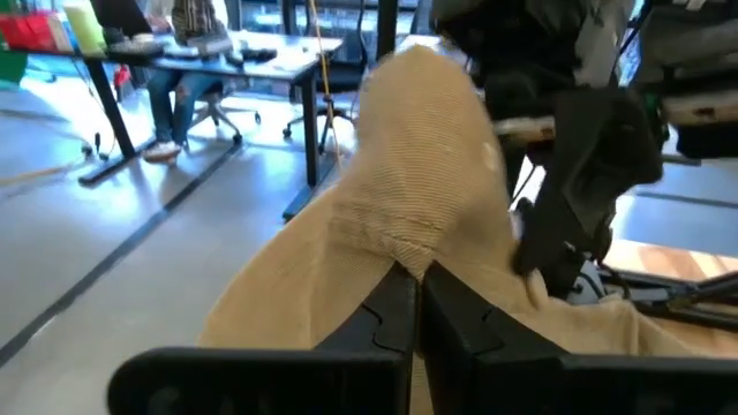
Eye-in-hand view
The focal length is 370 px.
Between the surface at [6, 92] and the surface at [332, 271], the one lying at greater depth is the surface at [6, 92].
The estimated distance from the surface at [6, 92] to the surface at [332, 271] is 4.82 m.
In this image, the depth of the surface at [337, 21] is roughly 2.95 m.
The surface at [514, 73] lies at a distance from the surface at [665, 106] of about 0.07 m.
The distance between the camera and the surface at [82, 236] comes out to 1.91 m.
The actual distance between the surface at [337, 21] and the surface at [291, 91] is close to 0.76 m.
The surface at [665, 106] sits 0.16 m from the camera.
